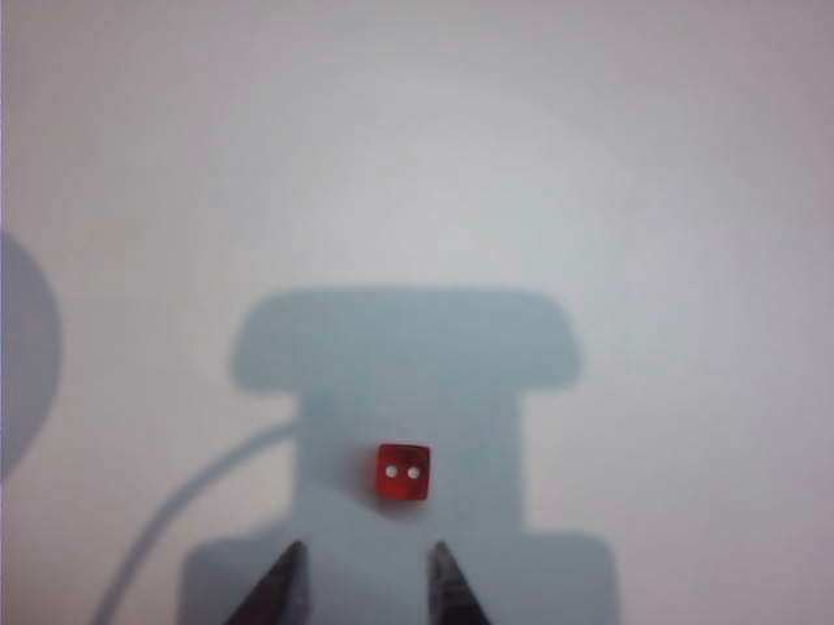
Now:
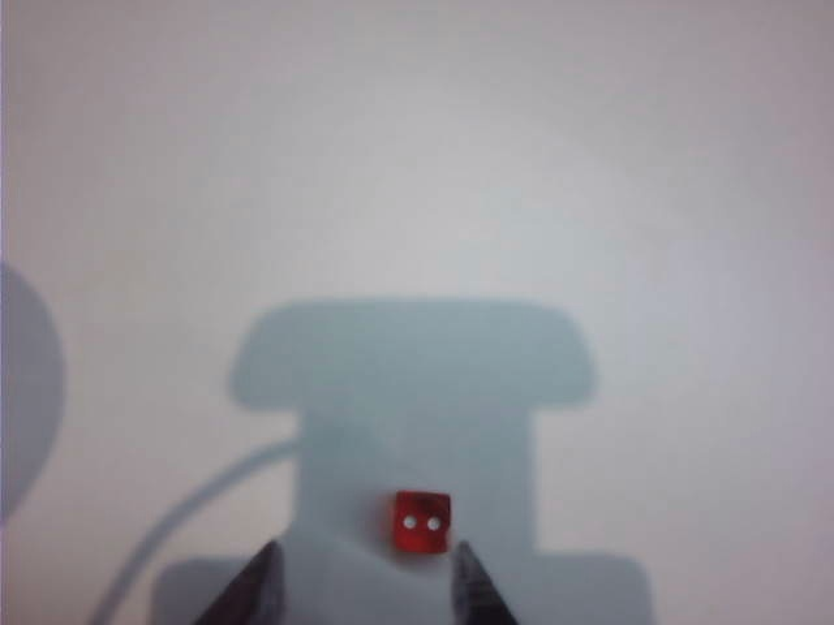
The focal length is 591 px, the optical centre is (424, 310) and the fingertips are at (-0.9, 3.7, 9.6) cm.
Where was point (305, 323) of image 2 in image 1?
[300, 308]
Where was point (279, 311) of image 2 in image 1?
[276, 299]
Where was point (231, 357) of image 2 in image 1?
[229, 342]
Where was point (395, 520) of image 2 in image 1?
[378, 470]
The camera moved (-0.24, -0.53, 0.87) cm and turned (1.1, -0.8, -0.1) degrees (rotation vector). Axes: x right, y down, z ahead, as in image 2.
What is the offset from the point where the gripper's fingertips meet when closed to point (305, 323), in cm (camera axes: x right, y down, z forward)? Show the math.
Match in image 1: (300, 308)
Lens distortion: small
With the camera's turn undone = (300, 308) rotated by (-1.1, 0.8, 0.1) degrees = (309, 319)
Shift in x = 309 − 305 = 4 px, too small to triangulate
Depth by eye ≈ 14.7 cm
Right of the camera = (x − centre x) × depth ÷ focal length = (305 − 424) × 14.7 ÷ 591 = -3.0 cm
Down from the camera = (y − centre y) × depth ÷ focal length = (323 − 310) × 14.7 ÷ 591 = 0.3 cm
Offset = (right, down, depth) − fingertips = (-3.0, 0.3, 14.7) − (-0.9, 3.7, 9.6) = (-2.1, -3.4, 5.1) cm
Would closing now pinch that exact spot? no
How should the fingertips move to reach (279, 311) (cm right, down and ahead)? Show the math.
Match in image 1: (276, 299)
Lens distortion: small
With the camera's turn undone = (276, 299) rotated by (-1.1, 0.8, 0.1) degrees = (285, 310)
Shift in x = 285 − 279 = 6 px, too small to triangulate
Depth by eye ≈ 14.8 cm
Right of the camera = (x − centre x) × depth ÷ focal length = (279 − 424) × 14.8 ÷ 591 = -3.6 cm
Down from the camera = (y − centre y) × depth ÷ focal length = (311 − 310) × 14.8 ÷ 591 = 0.0 cm
Offset = (right, down, depth) − fingertips = (-3.6, 0.0, 14.8) − (-0.9, 3.7, 9.6) = (-2.7, -3.7, 5.2) cm
Would closing now pinch that exact spot? no
